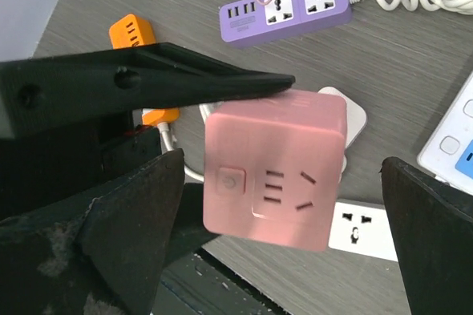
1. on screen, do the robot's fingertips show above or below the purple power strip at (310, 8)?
below
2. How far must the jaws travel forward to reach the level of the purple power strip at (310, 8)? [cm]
27.1
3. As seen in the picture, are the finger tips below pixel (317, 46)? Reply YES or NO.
YES
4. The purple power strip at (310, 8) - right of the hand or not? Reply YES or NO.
YES
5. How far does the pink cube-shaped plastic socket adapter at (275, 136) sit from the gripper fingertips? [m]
0.014
